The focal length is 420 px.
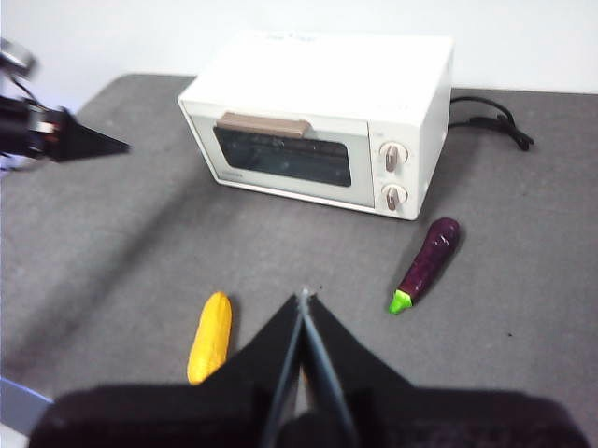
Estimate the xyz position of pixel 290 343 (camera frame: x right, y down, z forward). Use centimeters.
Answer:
(-0.4, 2.8, 9.8)

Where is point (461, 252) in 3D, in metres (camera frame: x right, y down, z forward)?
(0.222, 0.043, 0.607)

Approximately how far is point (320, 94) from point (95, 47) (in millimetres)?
864

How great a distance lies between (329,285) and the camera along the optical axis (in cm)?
60.6

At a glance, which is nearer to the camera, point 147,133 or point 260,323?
point 260,323

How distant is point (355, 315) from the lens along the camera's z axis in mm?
568

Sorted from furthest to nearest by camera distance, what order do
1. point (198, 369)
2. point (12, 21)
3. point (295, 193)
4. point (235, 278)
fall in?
point (12, 21), point (295, 193), point (235, 278), point (198, 369)

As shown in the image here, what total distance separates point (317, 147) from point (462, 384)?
35.2 centimetres

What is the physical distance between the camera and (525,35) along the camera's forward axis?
749 millimetres

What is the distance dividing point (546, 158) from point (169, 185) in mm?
668

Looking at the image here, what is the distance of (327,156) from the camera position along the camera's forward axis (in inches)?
23.46

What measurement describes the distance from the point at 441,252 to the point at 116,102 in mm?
883

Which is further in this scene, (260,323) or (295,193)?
(295,193)

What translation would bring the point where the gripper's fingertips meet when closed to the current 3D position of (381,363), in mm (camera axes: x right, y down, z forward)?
(16, 3, -47)

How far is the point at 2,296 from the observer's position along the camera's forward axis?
0.688 meters

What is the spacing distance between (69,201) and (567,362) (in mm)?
856

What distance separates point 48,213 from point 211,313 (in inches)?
18.20

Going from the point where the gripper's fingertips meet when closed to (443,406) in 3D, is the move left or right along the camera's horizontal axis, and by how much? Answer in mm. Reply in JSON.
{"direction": "right", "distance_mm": 18}

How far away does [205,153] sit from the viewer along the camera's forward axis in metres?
0.712

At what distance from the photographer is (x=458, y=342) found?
523 millimetres

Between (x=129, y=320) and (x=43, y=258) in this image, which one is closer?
(x=129, y=320)

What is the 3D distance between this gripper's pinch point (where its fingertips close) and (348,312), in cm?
45.3

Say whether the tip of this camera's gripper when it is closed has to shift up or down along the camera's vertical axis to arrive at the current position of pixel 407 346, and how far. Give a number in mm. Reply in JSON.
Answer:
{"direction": "down", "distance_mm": 130}

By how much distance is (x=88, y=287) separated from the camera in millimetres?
673

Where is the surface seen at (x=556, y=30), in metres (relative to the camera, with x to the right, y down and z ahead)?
(0.429, -0.331, 0.725)

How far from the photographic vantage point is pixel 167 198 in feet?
2.577

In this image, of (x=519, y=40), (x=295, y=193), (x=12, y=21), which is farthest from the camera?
(x=12, y=21)
